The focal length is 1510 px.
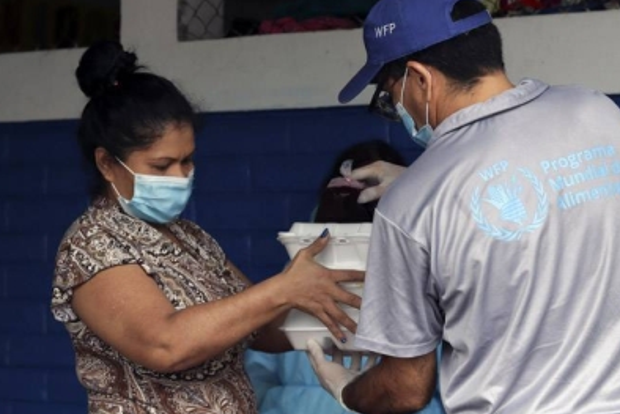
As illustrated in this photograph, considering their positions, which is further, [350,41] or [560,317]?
[350,41]

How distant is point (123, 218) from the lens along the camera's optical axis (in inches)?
125

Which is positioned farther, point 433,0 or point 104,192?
point 104,192

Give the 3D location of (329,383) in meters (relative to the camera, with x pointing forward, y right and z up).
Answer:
(3.04, 0.04, -0.35)

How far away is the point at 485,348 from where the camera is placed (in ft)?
8.57

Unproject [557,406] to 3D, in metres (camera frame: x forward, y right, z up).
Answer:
(2.58, 0.42, -0.34)

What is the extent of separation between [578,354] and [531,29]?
8.72 feet

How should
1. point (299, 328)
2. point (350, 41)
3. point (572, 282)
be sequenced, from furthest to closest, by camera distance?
point (350, 41) > point (299, 328) > point (572, 282)

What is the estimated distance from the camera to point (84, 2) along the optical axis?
1095 centimetres

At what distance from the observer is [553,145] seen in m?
2.60

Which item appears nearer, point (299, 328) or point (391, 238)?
point (391, 238)

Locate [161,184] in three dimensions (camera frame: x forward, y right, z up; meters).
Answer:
(3.17, -0.31, 0.05)

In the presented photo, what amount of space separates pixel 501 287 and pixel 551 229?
0.43 feet

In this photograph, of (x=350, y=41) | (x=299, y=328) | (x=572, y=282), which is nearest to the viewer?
(x=572, y=282)

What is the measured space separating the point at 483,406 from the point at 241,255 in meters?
3.15

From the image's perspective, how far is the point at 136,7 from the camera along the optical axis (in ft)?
19.3

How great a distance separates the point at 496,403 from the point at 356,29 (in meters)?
3.03

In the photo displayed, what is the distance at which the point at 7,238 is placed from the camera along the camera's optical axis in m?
6.29

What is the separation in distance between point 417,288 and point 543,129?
0.35 m

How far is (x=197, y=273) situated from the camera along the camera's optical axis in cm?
320

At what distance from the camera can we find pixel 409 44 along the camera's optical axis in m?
2.70

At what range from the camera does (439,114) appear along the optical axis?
8.96ft

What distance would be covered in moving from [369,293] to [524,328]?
0.28 m
